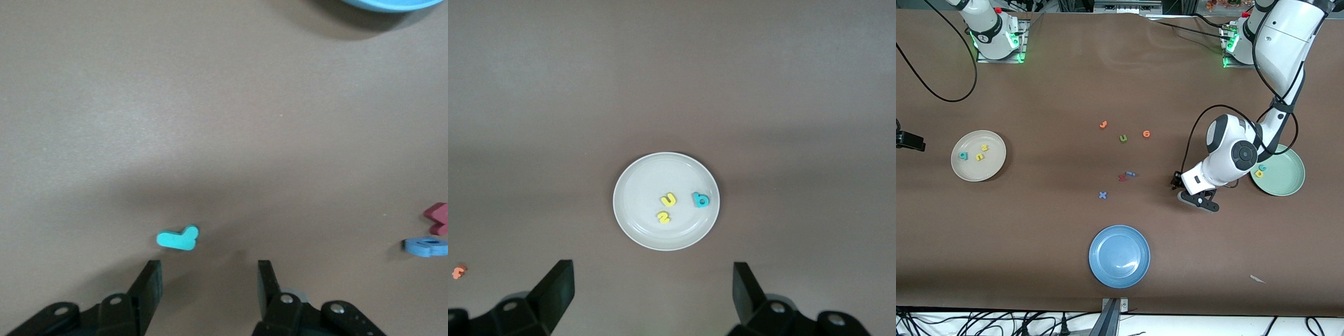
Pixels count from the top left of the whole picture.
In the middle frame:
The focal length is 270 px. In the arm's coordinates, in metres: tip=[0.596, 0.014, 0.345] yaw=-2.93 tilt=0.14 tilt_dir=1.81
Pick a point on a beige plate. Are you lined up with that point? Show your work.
Beige plate: at (638, 218)
Going straight down, the gripper lands at: (664, 155)
Error right in the picture ≈ -0.055 m
Error up in the picture ≈ -0.128 m
Picture right, in the arm's axes = (cos(yaw), sin(yaw)) = (cos(-2.93), sin(-2.93)) = (-0.978, -0.210)
Picture up, in the arm's axes = (-sin(yaw), cos(yaw)) = (0.210, -0.978)
Move = error right · picture right + error up · picture up = -0.055 · (-0.978, -0.210) + (-0.128) · (0.210, -0.978) = (0.027, 0.137) m
Target = tip + move = (0.596, 0.014) + (0.027, 0.137) = (0.623, 0.151) m
Distance to move = √(0.027² + 0.137²) = 0.140 m
Lined up (within 0.02 m)? 0.140 ≥ 0.02, so no
